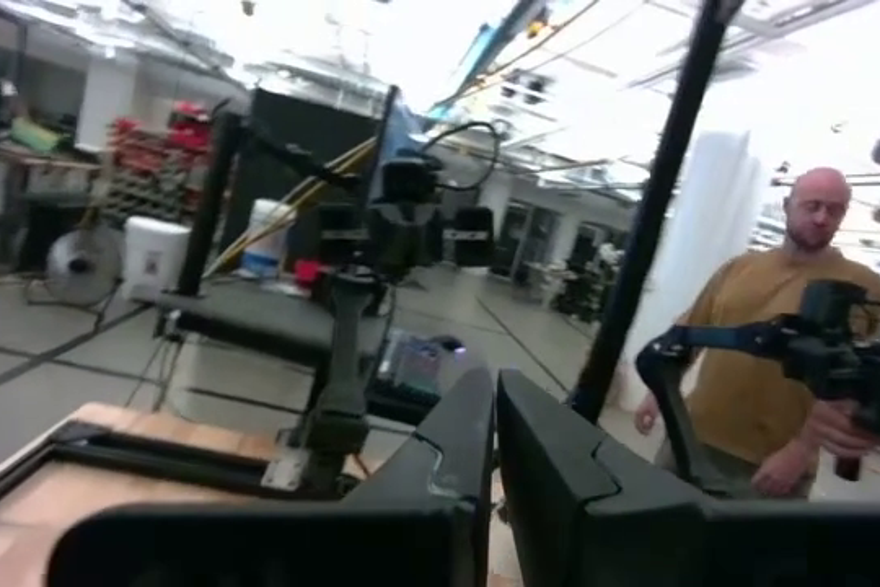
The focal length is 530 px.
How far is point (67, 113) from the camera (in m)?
3.842
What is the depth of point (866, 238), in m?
3.288
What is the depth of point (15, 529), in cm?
50.5
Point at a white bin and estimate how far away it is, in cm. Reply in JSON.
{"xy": [157, 238], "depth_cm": 317.7}
